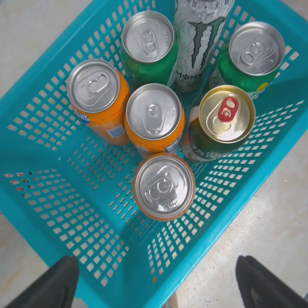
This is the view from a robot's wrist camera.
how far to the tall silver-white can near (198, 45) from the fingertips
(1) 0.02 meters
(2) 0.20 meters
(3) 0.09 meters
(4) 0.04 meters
(2) 0.20 meters
